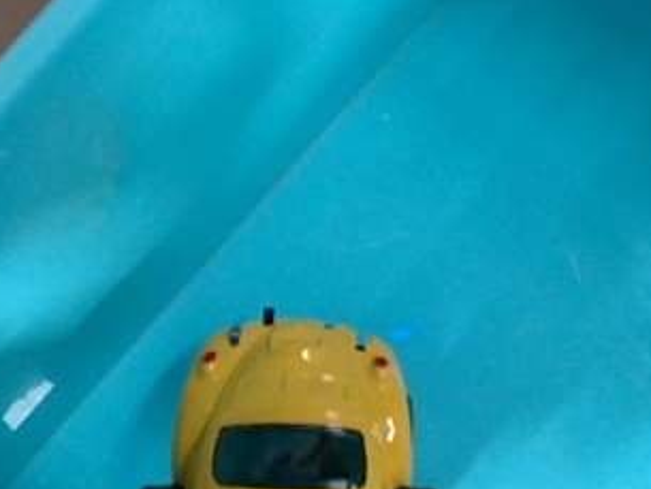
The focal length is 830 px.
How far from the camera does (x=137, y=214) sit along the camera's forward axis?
0.141 metres

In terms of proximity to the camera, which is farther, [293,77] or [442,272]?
[442,272]

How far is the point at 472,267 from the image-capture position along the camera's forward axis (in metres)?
0.182

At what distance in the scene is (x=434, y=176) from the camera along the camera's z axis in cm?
18.4

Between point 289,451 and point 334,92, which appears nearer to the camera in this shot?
point 289,451

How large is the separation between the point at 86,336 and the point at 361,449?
61 millimetres

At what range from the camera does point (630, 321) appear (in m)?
0.177

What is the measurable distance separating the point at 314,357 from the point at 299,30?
0.195 ft

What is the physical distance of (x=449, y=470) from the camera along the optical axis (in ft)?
0.588

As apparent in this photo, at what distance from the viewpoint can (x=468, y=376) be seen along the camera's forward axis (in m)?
0.180

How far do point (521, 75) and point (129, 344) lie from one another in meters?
0.107

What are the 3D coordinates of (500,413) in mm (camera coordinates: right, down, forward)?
(38, 37, 179)

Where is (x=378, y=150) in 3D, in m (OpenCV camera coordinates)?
(0.012, -0.021, 0.186)

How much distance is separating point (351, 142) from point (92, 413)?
0.085 m

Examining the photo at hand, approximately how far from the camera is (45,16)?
0.289 ft

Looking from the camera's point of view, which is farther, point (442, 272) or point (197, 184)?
point (442, 272)

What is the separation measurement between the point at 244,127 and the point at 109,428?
0.081 meters

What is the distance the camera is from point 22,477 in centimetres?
18.9

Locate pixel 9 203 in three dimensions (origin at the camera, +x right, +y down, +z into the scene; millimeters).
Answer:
(-40, -5, 105)

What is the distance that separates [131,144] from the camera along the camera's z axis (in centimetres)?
12.0
